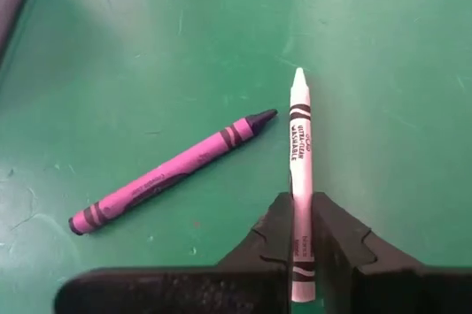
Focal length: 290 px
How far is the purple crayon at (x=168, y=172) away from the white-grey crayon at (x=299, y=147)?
5.1 centimeters.
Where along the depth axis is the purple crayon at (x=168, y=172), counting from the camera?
11.0 centimeters.
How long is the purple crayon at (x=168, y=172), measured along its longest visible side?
9.0 centimeters.
